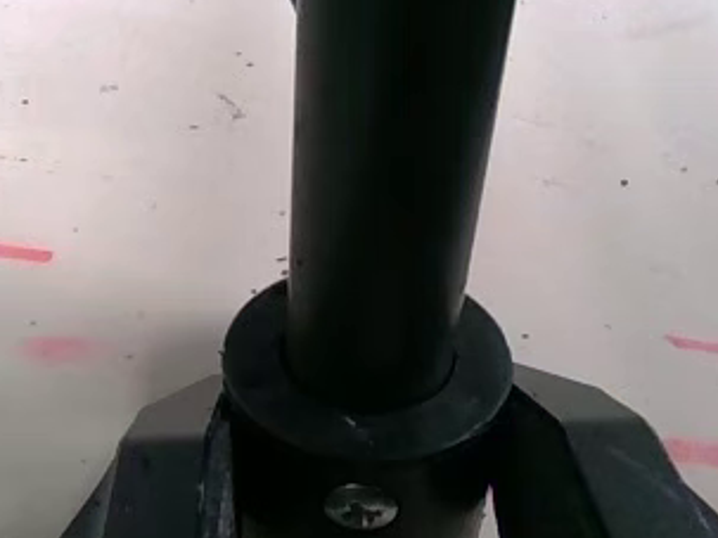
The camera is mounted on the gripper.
**Question:** Can you tell how far the point at (186, 55) is from the camera?
**Answer:** 165 mm

**Question:** How far is the point at (439, 176) away from the point at (607, 318)?
**Answer:** 68 mm

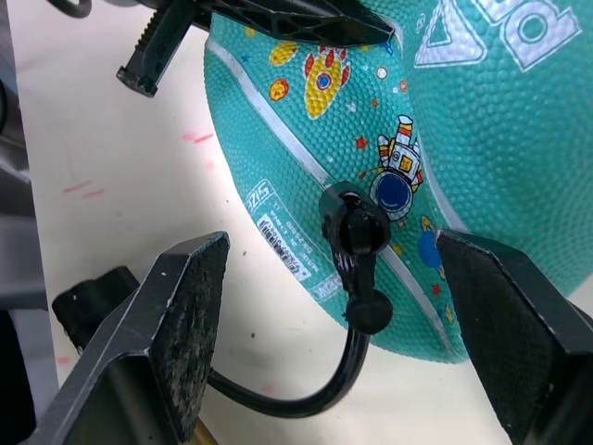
**Question:** Can you tell how far the point at (93, 215) is from the camera?
**Answer:** 258 mm

**Question:** How far is the point at (93, 215) away from the point at (267, 35)?
**Answer:** 189 mm

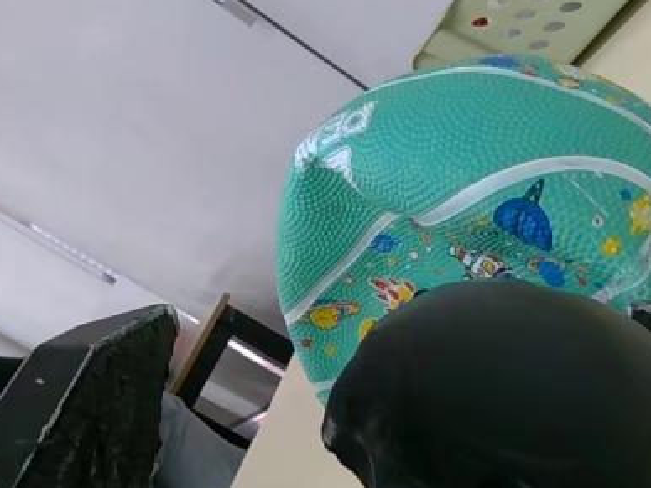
**Question:** Can you tell how far the point at (628, 259) is from the camera?
**Answer:** 178 mm

**Question:** How far is the point at (527, 0) away from the point at (2, 436)?
**Answer:** 500 mm

